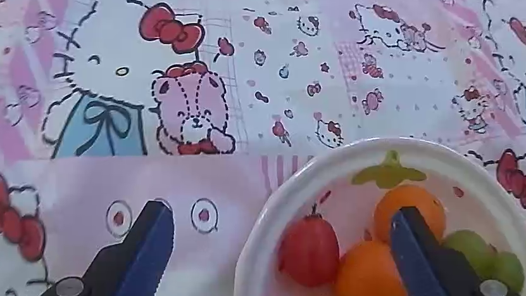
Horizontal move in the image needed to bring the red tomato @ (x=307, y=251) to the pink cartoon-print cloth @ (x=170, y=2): left.
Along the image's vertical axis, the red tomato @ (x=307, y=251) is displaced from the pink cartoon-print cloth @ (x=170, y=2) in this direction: down.
